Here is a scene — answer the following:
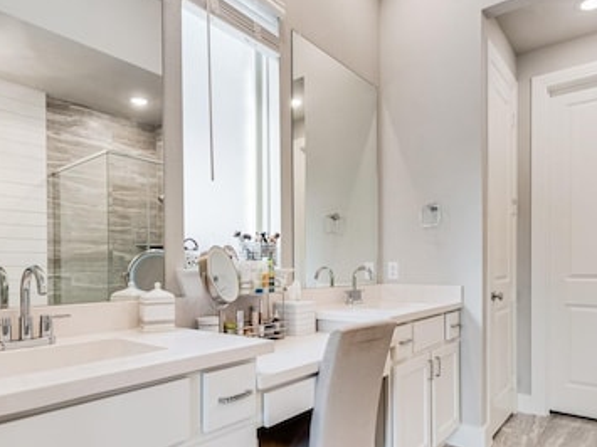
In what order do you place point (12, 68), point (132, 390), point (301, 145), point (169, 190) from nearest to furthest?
1. point (132, 390)
2. point (12, 68)
3. point (169, 190)
4. point (301, 145)

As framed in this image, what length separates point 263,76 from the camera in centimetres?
213

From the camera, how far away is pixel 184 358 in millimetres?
979

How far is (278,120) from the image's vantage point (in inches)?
86.0

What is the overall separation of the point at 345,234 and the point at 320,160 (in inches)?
18.1

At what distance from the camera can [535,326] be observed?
10.0 feet

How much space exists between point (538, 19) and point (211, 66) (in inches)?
86.8

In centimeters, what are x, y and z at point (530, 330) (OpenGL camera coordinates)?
(167, -78, -308)

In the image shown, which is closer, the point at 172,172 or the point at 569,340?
the point at 172,172

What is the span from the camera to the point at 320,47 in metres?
2.50

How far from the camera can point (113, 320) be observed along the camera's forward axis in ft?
4.67

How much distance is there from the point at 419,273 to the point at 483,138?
0.85m

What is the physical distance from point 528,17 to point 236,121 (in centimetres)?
209

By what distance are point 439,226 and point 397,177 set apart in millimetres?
436

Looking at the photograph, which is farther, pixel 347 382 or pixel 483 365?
pixel 483 365

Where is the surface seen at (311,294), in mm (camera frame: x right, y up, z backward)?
(72, -389, -2311)

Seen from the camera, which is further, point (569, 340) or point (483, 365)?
point (569, 340)

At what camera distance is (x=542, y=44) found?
3203mm

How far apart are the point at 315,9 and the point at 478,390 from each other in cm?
230

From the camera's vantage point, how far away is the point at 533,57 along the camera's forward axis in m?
3.27

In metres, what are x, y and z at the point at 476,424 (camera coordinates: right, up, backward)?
(1.02, -1.15, -2.40)

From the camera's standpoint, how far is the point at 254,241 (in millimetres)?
1982

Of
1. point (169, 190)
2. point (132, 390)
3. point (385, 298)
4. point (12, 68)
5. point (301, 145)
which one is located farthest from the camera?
point (385, 298)
